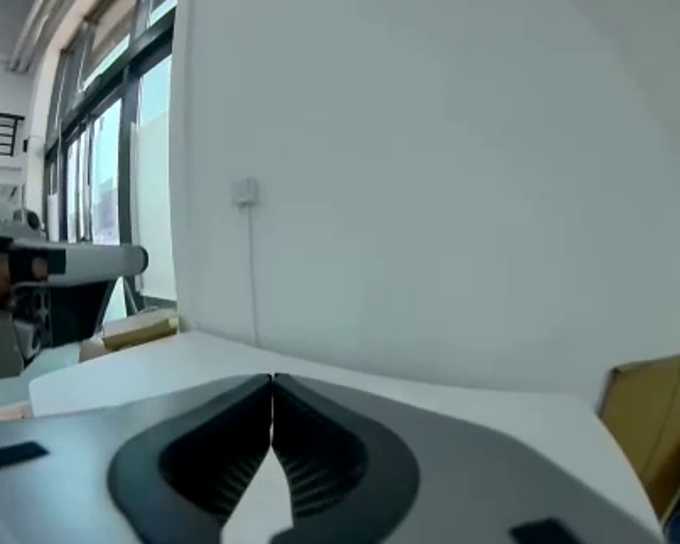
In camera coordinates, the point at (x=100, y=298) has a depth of 15.1 centimetres.
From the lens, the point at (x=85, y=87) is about 128.2 centimetres away.
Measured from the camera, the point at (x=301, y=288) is 72.1 centimetres away.
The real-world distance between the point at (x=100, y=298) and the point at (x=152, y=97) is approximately 193.9 centimetres.
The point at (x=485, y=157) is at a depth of 54.4 centimetres.
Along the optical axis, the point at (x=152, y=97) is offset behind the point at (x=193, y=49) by 51.6 centimetres.
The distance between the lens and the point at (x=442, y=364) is 63.7 centimetres.
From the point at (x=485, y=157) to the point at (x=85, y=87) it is 316.2 centimetres.
